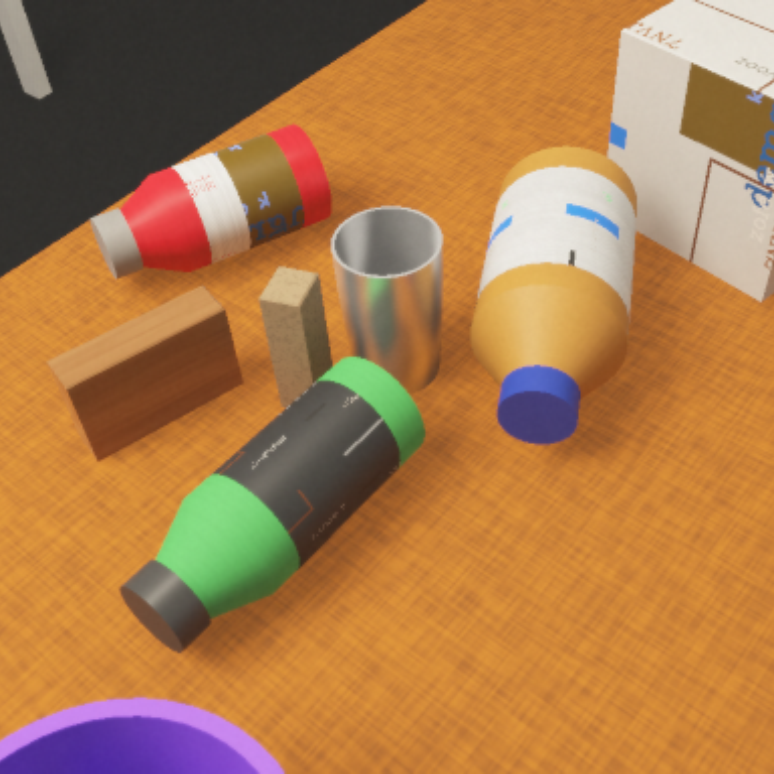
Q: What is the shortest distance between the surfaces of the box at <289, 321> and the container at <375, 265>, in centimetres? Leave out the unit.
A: 0.7
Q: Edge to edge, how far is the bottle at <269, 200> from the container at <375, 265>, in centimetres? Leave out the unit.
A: 7.2
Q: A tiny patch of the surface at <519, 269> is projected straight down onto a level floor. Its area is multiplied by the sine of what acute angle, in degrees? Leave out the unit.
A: 64
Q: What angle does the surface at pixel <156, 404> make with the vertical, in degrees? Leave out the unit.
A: 0
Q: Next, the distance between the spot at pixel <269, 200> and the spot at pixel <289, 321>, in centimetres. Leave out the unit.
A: 10.6
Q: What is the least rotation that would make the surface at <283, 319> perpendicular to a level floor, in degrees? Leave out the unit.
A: 0
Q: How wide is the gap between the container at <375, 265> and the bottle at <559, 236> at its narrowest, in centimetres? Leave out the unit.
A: 1.3
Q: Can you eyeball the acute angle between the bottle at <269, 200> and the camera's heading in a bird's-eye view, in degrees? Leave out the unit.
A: 65
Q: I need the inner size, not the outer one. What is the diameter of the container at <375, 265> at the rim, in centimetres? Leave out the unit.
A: 4.1
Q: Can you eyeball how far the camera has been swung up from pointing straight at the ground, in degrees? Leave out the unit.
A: 43
